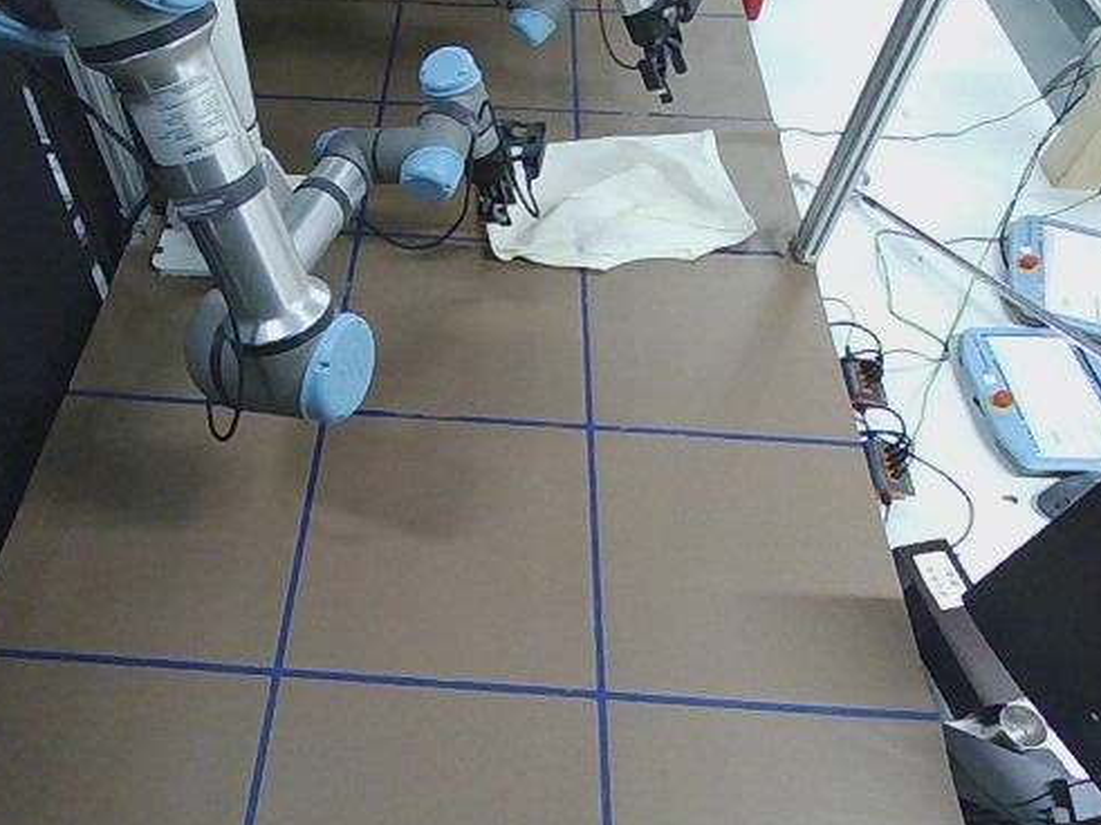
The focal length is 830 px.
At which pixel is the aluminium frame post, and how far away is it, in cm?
(875, 108), 119.0 cm
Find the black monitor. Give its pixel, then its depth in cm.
(1075, 606), 86.1 cm
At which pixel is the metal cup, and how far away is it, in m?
(1025, 725), 1.061 m
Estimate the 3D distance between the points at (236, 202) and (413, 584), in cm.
55.6
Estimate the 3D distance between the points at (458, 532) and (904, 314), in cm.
97.1
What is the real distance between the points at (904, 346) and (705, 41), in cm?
85.6
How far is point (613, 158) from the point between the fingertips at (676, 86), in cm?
16.8
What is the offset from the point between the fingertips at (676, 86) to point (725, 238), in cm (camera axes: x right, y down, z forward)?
6.2, 30.7, -8.8
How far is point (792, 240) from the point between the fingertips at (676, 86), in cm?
37.7
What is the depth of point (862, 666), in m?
1.025
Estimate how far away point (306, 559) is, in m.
1.109
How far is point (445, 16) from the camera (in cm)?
189.4
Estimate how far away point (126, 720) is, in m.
0.985
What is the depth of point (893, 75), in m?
1.143
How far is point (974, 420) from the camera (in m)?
1.367
